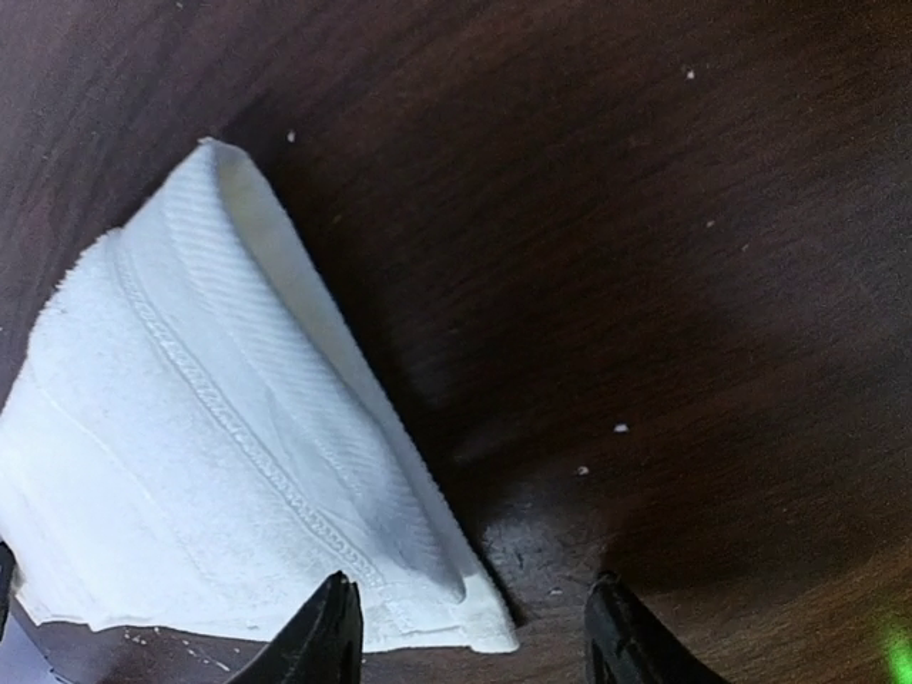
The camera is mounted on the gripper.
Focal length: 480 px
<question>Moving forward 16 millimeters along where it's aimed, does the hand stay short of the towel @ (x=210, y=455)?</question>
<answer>yes</answer>
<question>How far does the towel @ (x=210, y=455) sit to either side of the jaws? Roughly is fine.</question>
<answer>That's 7 centimeters to the left.</answer>
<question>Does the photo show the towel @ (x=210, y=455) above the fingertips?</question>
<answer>Yes.</answer>
